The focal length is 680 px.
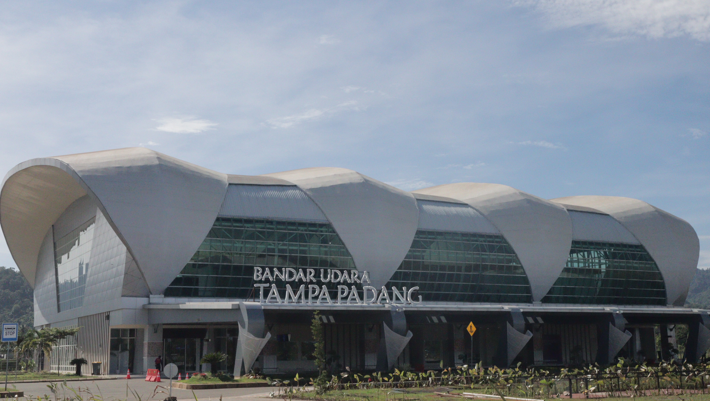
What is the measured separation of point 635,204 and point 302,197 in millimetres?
42131

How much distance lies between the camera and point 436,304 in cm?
6223

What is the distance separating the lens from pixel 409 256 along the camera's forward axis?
6310cm

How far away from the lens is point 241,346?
1795 inches

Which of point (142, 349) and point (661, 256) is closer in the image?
point (142, 349)

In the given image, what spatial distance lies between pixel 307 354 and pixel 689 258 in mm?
48207

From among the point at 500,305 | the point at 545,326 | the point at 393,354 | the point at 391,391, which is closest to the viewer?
the point at 391,391

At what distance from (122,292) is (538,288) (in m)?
39.9

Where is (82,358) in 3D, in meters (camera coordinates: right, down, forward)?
(-23.65, 13.69, 59.20)

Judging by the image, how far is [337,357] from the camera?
57534mm

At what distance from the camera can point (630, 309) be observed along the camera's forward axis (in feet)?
206

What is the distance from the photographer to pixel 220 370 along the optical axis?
53.4m

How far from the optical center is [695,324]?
6460 cm

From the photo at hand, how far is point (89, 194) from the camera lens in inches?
2037

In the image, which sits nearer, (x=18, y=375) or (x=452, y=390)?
(x=452, y=390)

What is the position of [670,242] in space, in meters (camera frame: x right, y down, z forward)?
(35.95, 4.78, 77.91)

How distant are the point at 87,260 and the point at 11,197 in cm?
1047

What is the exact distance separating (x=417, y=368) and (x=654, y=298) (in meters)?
34.1

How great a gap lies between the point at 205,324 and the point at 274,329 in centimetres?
609

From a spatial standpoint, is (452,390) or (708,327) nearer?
(452,390)

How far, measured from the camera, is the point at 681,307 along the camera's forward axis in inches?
3100

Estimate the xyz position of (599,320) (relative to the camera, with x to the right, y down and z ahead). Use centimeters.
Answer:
(2184, 1073, 6096)

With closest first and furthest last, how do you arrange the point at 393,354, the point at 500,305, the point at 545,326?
the point at 393,354 < the point at 500,305 < the point at 545,326
